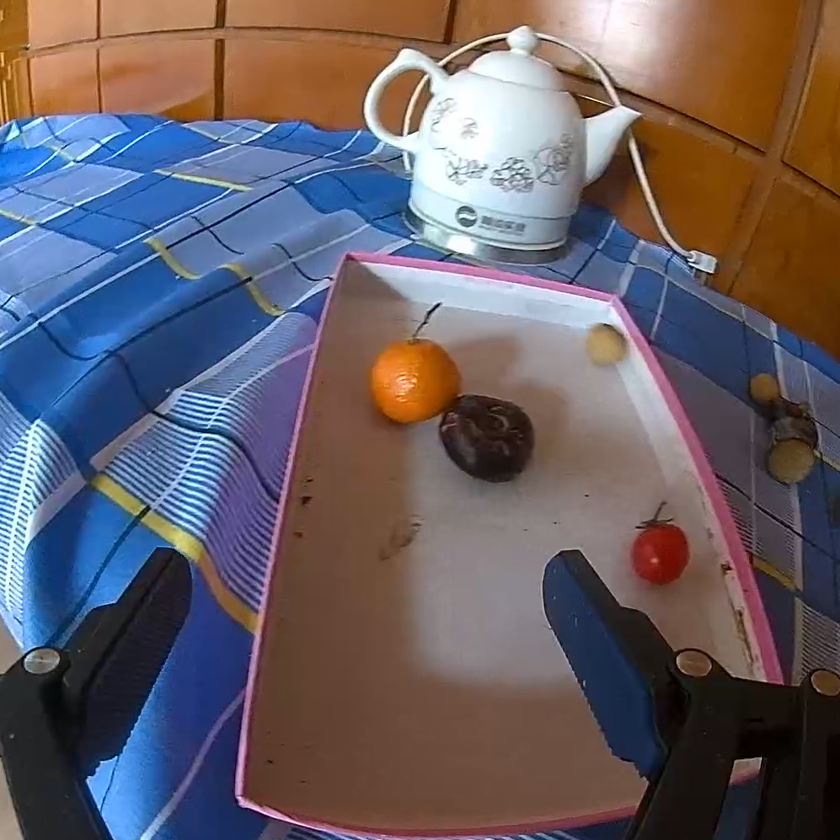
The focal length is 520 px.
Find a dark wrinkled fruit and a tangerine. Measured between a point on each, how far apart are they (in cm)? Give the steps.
Dark wrinkled fruit: pixel (486, 436), depth ~ 21.0 cm
Tangerine: pixel (413, 379), depth ~ 22.8 cm
Difference across the image ~ 3.8 cm
Depth difference = 22.8 - 21.0 = 1.8 cm
Distance = sqrt(difference across the image**2 + depth difference**2) = sqrt(3.8**2 + 1.8**2) = 4.2 cm
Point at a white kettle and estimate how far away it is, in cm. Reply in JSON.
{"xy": [497, 160], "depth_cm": 35.0}
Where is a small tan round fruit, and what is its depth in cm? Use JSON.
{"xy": [607, 343], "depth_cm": 29.3}
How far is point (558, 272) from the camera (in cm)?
39.9
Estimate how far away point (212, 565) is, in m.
0.17
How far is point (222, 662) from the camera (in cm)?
15.5
